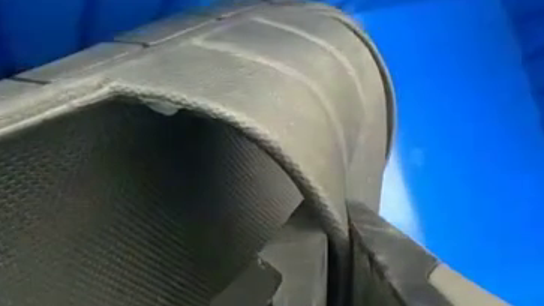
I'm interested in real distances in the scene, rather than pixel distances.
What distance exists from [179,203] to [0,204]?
0.050 m

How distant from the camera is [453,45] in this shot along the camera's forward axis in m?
0.373

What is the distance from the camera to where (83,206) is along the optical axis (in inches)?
5.61

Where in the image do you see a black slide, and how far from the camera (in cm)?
[102, 207], 14.6 cm

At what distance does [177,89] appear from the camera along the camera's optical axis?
0.086m

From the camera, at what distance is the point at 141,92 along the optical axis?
0.283 feet

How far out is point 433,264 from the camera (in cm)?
7.4

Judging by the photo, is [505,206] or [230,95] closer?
[230,95]

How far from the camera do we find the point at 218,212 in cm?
15.6

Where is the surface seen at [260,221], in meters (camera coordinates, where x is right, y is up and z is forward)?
(-0.004, -0.021, 0.155)

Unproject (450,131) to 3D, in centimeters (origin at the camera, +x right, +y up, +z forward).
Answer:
(13.6, 1.7, 36.5)

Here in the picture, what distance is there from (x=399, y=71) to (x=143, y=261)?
0.833 feet

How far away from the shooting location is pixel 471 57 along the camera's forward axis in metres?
0.380

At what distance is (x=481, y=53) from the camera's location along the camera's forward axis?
1.263 ft

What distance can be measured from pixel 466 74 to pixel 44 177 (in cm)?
33.2

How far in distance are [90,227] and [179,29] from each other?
2.62 inches

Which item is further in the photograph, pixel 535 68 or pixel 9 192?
pixel 535 68

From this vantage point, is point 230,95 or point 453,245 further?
point 453,245
